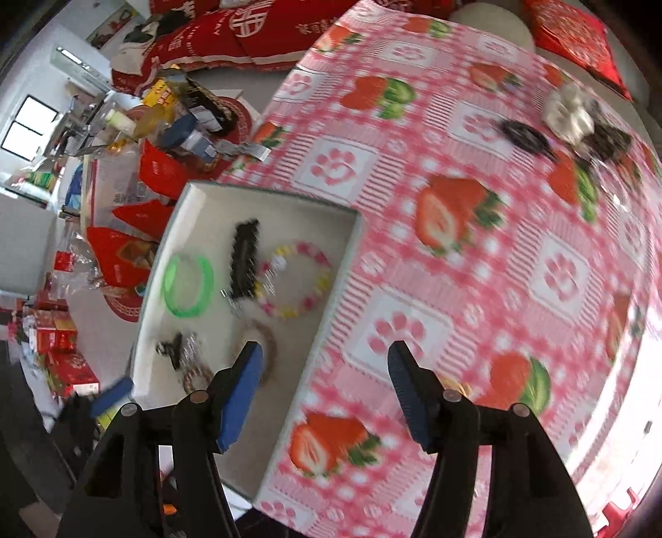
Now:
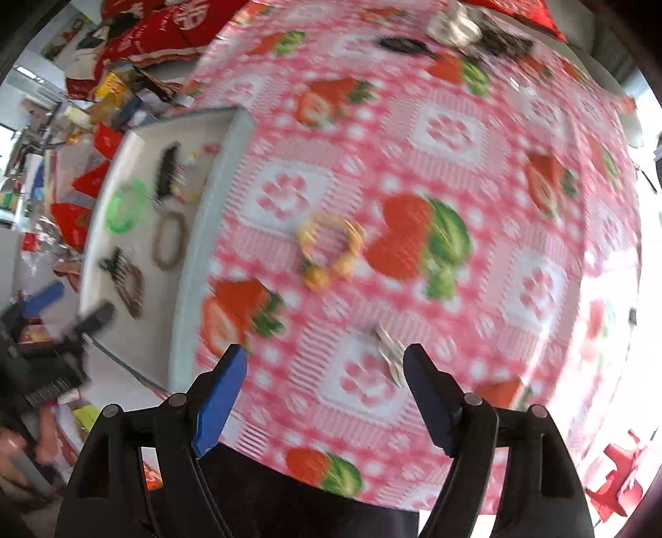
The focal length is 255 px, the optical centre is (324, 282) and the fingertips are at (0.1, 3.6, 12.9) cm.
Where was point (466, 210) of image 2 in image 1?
[556, 368]
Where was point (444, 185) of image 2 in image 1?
[546, 343]
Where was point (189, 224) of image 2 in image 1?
[280, 346]
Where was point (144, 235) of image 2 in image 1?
[216, 333]
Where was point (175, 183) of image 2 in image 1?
[260, 288]
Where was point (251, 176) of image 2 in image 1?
[360, 303]
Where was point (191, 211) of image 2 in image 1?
[282, 329]
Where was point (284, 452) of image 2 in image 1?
out of view
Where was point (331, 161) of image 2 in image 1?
[453, 307]
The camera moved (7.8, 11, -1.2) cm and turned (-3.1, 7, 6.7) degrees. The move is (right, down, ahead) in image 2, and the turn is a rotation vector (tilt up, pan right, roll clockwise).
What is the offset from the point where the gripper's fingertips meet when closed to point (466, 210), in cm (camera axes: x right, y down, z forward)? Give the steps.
Same point in image 1: (556, 368)
Lens distortion: too large to triangulate
Depth ≈ 19.3 cm
Right of the camera ≈ 12.6 cm
Down from the camera ≈ -6.3 cm
From the fingertips = (right, down, depth) - fingertips = (12.6, -6.3, 19.3) - (0.1, 3.6, 12.9) = (12.5, -9.9, 6.4) cm
Would the fingertips close on that exact spot? no
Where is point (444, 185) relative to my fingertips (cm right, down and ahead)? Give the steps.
Same point in image 1: (546, 343)
Lens distortion: too large to triangulate
Depth ≈ 19.7 cm
Right of the camera ≈ 10.7 cm
Down from the camera ≈ -8.7 cm
From the fingertips = (right, down, depth) - fingertips = (10.7, -8.7, 19.7) - (0.1, 3.6, 12.9) = (10.6, -12.3, 6.8) cm
Would the fingertips close on that exact spot? no
